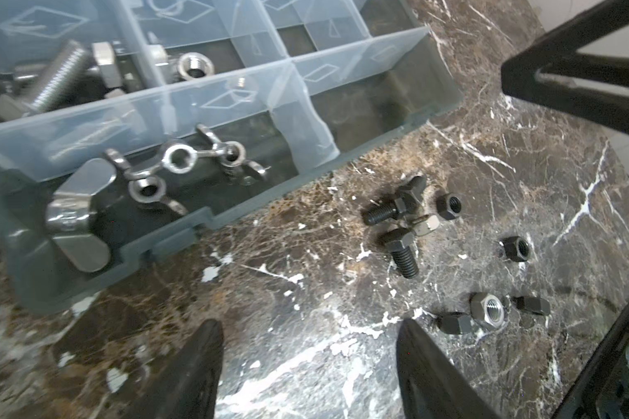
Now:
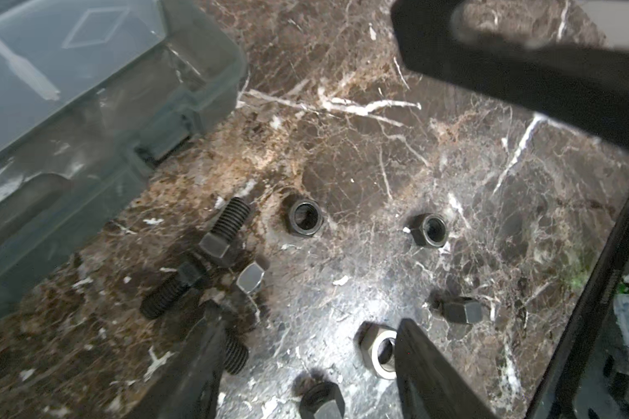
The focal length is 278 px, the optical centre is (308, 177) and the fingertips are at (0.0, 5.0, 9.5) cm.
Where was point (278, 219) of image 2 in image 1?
[432, 201]
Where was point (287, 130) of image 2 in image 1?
[441, 151]
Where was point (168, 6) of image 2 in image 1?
[410, 56]
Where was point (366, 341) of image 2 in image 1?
[475, 299]
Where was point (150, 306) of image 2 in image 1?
[369, 217]
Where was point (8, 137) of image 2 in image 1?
[312, 91]
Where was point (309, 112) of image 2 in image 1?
[454, 146]
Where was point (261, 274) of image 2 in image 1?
[439, 223]
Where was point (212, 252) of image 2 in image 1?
[417, 198]
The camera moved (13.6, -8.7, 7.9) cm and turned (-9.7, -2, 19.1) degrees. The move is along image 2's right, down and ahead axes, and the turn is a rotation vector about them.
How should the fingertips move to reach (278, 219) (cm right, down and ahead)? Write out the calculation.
Match in image 1: (432, 201)
Lens distortion: small
Corrected for the turn = (432, 201) rotated by (9.7, 2, -19.1) degrees = (438, 110)
Parallax in x = 438 - 278 = 160 px
Pixels from centre = 438 - 308 = 130 px
Depth = (focal length × move right - pixels from centre × move ahead) / parallax = (278 × 13.6 - 130 × 7.9) / 160 = (3780.8 - 1027) / 160 = 2753.8 / 160 = 17.2 cm
Right of the camera ≈ -1.9 cm
Down from the camera ≈ 2.4 cm
Offset = (right, down, depth) - fingertips = (-1.9, 2.4, 17.2) - (0.0, 5.0, 9.5) = (-1.9, -2.6, 7.7) cm
Between the fingers? no
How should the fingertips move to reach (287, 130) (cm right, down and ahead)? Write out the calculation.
Match in image 1: (441, 151)
Lens distortion: small
Corrected for the turn = (441, 151) rotated by (9.7, 2, -19.1) degrees = (434, 55)
Parallax in x = 434 - 287 = 147 px
Pixels from centre = 434 - 308 = 126 px
Depth = (focal length × move right - pixels from centre × move ahead) / parallax = (278 × 13.6 - 126 × 7.9) / 147 = (3780.8 - 995.4) / 147 = 2785.4 / 147 = 18.9 cm
Right of the camera ≈ -1.4 cm
Down from the camera ≈ -3.0 cm
Offset = (right, down, depth) - fingertips = (-1.4, -3.0, 18.9) - (0.0, 5.0, 9.5) = (-1.4, -8.0, 9.4) cm
Between the fingers? no
